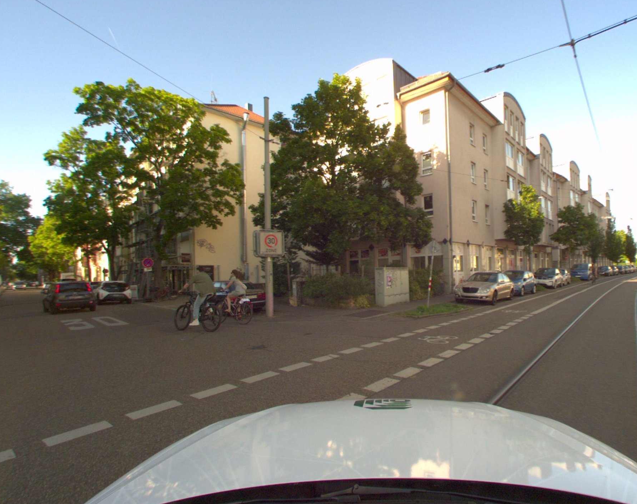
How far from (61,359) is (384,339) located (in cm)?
652

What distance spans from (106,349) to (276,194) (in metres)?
12.4

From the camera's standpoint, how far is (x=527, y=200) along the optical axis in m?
23.2

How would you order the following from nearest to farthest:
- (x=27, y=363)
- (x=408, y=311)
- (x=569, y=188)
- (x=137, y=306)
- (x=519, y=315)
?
(x=27, y=363), (x=519, y=315), (x=408, y=311), (x=137, y=306), (x=569, y=188)

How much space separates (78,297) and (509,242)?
96.1ft

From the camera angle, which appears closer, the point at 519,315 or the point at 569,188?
the point at 519,315

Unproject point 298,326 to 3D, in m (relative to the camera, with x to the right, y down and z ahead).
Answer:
(-0.50, 2.18, 10.31)

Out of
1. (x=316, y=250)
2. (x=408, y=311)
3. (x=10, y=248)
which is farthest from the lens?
(x=10, y=248)

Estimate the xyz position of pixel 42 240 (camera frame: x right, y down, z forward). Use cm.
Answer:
(-4741, -178, 7061)

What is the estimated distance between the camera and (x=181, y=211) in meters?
26.1

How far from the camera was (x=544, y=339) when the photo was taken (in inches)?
253

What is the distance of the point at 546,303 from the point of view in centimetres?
1328

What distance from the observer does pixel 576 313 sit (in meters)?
9.63

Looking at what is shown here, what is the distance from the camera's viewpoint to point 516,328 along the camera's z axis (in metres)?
7.83

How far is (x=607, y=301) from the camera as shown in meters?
12.1

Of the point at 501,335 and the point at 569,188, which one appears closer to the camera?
the point at 501,335

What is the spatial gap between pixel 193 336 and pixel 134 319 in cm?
637

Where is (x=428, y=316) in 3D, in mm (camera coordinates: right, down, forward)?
(3810, 2162, 11260)

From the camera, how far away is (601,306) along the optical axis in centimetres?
1083

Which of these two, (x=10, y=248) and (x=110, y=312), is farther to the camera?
(x=10, y=248)

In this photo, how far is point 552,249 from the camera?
1510 inches

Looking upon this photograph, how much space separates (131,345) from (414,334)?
21.4 ft

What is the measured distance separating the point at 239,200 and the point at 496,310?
2052 cm
